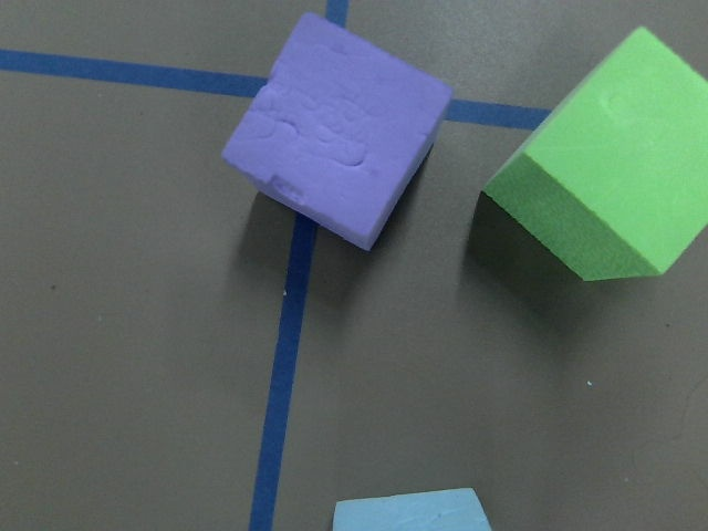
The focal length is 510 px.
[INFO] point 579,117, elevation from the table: 6.0 centimetres.
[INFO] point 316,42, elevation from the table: 5.7 centimetres.
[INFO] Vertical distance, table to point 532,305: 0.0 centimetres.
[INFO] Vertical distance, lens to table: 22.7 centimetres.
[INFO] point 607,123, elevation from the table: 6.0 centimetres.
